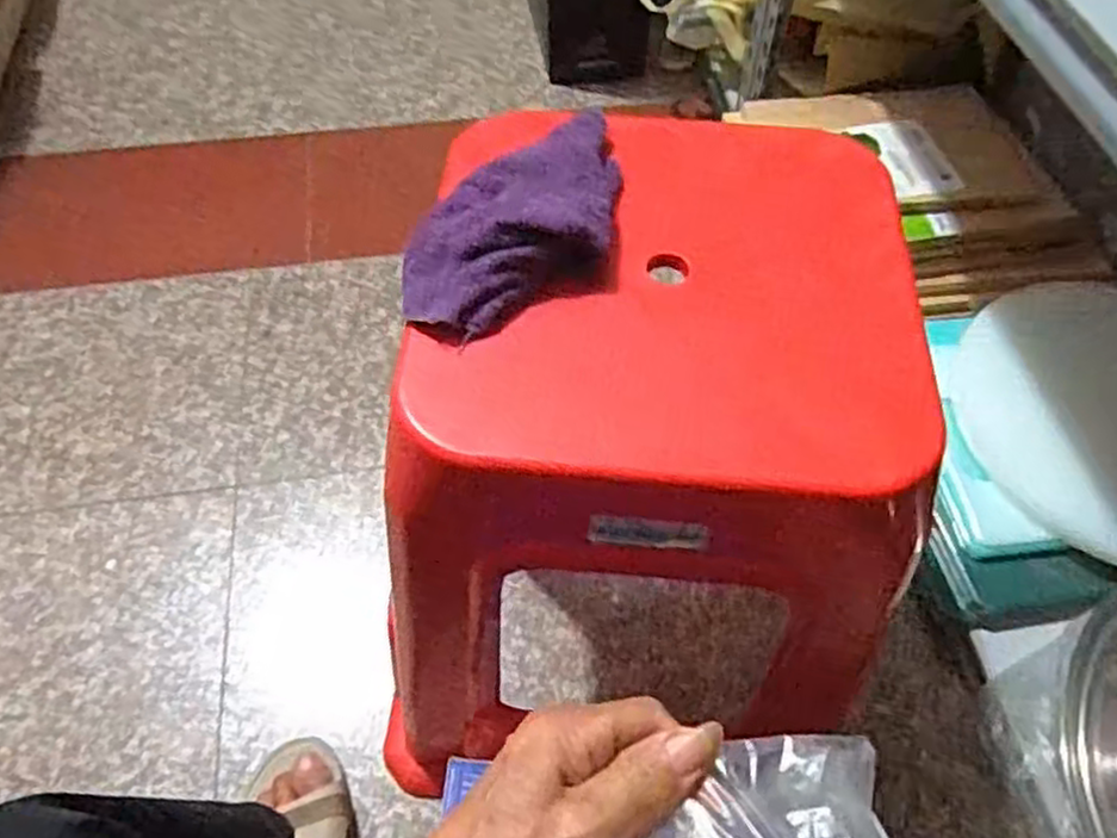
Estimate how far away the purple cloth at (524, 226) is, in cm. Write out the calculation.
Edges: (401, 298), (622, 177)
Real span ≈ 15.3 cm
Apparent span = sqrt((622 - 401)^2 + (298 - 177)^2) = 252 px
Focal length ≈ 870 px
Distance from the camera = focal length * real span / apparent span = 870 * 15.3 / 252 = 52.8 cm
